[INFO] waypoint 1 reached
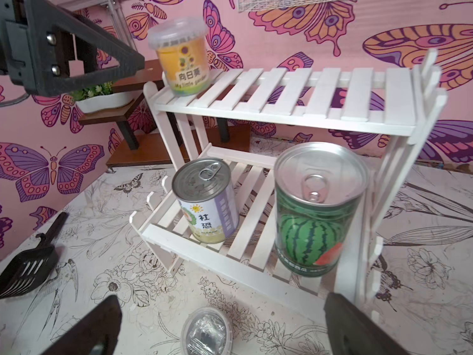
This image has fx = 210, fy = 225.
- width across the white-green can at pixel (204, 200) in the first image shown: 0.066 meters
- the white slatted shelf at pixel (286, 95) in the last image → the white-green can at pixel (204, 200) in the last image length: 0.136 meters
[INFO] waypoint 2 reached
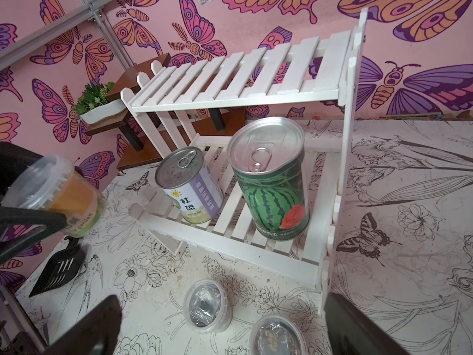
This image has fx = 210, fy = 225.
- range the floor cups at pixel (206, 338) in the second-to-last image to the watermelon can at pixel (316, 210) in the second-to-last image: 0.228 meters
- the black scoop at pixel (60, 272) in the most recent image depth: 0.553 meters
